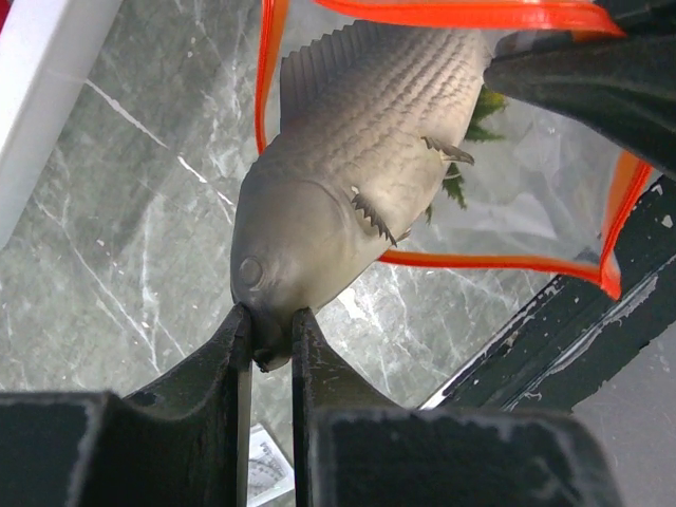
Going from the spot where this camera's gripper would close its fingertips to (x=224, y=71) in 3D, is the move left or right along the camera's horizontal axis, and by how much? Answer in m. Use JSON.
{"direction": "left", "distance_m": 0.070}

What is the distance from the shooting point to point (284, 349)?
0.100 m

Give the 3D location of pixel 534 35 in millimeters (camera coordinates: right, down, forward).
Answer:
(51, -57, 123)

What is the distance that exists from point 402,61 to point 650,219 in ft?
1.192

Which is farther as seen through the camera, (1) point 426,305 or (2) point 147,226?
(1) point 426,305

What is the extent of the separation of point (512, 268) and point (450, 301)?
0.203 feet

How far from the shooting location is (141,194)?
1.211ft

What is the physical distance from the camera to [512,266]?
1.385ft

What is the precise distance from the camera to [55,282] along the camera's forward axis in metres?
0.378

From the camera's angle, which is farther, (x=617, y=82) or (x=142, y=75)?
(x=142, y=75)

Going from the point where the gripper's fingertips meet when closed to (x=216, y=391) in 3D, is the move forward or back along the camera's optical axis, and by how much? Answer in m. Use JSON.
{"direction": "back", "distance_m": 0.072}

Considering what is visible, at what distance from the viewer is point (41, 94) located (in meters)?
0.270

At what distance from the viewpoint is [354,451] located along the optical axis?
32 mm

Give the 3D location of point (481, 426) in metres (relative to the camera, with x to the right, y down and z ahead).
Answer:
(0.010, 0.013, 0.034)

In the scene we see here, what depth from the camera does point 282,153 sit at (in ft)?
0.491

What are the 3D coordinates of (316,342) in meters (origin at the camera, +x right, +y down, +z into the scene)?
(-0.005, 0.021, 0.105)

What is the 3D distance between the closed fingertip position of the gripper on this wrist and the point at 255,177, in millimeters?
44

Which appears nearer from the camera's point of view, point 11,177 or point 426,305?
point 11,177

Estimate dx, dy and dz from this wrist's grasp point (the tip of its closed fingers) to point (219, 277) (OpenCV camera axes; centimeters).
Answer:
(-8.5, 0.3, 24.6)

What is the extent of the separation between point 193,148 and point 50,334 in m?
0.215

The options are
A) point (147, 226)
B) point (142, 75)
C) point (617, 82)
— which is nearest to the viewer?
point (617, 82)

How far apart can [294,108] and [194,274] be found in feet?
0.847

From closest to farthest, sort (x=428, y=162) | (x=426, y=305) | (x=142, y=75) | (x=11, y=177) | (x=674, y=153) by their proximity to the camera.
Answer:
(x=674, y=153), (x=428, y=162), (x=11, y=177), (x=142, y=75), (x=426, y=305)

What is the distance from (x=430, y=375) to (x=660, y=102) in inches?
14.49

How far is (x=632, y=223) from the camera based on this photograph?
42.3 cm

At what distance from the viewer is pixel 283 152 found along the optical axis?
14.9 centimetres

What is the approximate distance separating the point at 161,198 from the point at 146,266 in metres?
0.062
